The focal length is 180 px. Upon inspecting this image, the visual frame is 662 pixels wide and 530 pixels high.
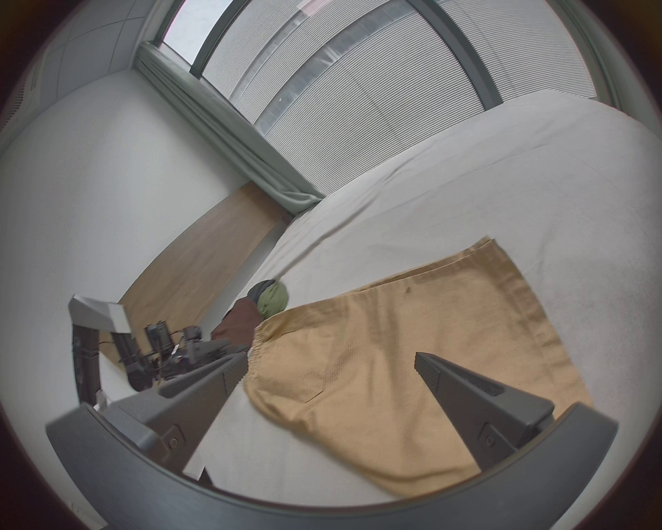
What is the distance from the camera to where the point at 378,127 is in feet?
2.92

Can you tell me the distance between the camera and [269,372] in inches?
10.18

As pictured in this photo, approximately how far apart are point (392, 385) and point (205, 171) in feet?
5.07

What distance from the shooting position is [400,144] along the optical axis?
917 millimetres

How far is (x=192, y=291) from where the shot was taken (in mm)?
799

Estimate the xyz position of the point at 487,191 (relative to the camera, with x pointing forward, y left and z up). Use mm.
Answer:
(254, -297, 140)

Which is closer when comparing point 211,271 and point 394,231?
point 394,231

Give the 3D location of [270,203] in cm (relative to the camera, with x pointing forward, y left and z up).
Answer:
(134.2, 47.4, 49.9)

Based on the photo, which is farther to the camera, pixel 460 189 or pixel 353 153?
pixel 353 153

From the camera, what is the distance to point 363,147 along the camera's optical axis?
1.00m

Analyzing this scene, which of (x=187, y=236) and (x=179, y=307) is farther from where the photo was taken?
(x=187, y=236)

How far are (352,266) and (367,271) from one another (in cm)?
5.7

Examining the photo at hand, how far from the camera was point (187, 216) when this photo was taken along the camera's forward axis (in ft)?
2.94

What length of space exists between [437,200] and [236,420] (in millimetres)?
646

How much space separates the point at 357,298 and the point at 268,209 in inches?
49.36

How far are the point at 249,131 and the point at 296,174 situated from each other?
0.46 metres

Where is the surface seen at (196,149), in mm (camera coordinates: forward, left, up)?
(1016, 1017, 885)

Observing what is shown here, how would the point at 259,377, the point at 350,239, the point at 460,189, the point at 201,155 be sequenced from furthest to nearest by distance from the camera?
1. the point at 201,155
2. the point at 350,239
3. the point at 460,189
4. the point at 259,377

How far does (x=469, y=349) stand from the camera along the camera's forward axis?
0.14 metres

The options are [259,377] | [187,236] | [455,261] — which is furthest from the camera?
[187,236]

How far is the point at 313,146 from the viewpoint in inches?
42.05

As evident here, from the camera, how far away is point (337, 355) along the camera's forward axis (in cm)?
23.1

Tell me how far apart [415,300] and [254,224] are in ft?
4.01
